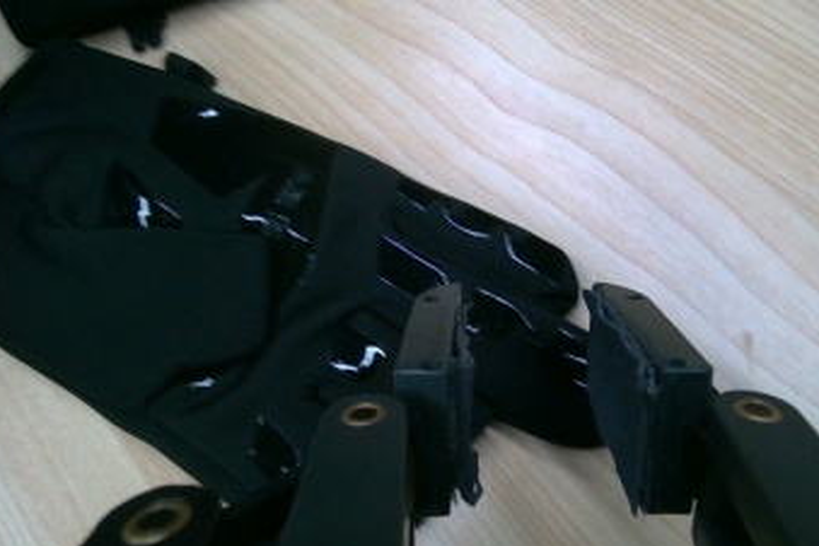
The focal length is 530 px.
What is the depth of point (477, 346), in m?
0.122
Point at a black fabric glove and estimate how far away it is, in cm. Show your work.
Position in the image: (206, 254)
Endpoints: (195, 475), (346, 148)
Apparent size = √((346 - 195)² + (475 - 148)²) = 360 px
Actual size ≈ 9.6 cm
Distance from the camera = focal length × actual size / apparent size = 530 × 9.6 / 360 = 14.1 cm
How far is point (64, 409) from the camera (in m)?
0.149
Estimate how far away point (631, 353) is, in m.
0.079
